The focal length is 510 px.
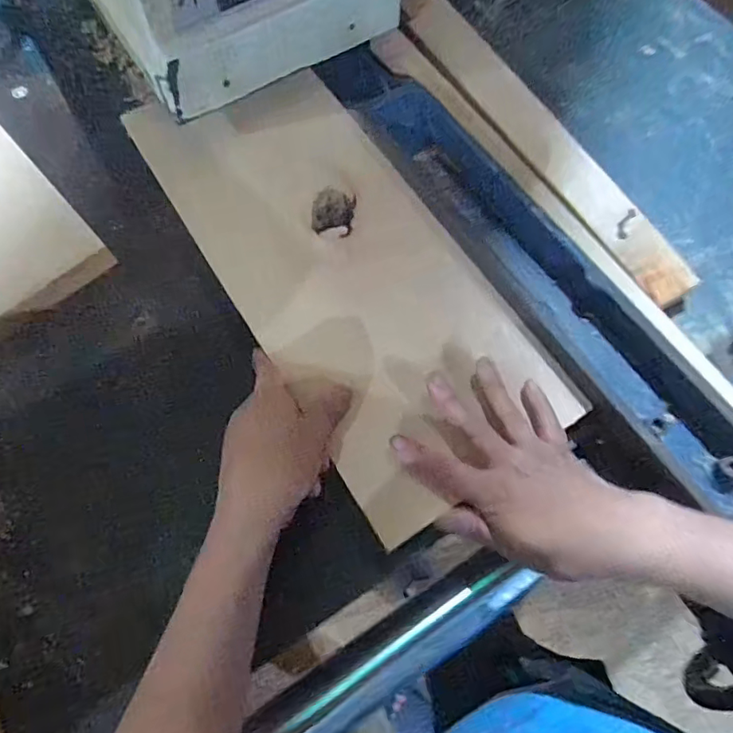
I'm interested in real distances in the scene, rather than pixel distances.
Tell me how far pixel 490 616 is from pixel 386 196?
325mm

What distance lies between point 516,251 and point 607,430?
152 mm

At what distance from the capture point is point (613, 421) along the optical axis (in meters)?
0.339

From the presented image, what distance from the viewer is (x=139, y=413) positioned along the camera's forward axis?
0.384 m

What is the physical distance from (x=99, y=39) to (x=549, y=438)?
23.16 inches

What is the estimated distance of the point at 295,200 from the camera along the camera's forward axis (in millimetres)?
418

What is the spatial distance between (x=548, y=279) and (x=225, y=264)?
9.91 inches

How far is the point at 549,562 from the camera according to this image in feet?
0.963

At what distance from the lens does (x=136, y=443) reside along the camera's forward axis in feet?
1.239

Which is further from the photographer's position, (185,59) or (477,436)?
(185,59)

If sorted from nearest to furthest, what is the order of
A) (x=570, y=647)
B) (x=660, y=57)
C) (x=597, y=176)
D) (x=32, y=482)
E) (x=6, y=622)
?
(x=6, y=622) → (x=32, y=482) → (x=597, y=176) → (x=660, y=57) → (x=570, y=647)

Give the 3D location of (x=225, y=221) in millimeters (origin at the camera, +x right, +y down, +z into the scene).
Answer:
(-112, -115, 406)

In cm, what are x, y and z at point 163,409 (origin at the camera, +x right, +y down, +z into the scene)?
(-15.3, 3.3, 38.7)

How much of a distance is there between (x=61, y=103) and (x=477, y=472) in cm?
52.3

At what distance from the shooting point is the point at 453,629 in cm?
34.8

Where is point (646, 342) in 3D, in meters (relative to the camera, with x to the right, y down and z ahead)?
(0.196, -0.017, 0.357)

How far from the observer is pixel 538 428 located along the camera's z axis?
0.341 metres

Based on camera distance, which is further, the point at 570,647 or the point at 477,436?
the point at 570,647

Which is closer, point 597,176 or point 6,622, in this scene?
point 6,622

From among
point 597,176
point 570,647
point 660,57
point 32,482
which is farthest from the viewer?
point 570,647

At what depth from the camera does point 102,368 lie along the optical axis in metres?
0.393

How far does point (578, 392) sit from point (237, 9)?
37.4 cm

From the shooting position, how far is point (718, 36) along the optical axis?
510mm
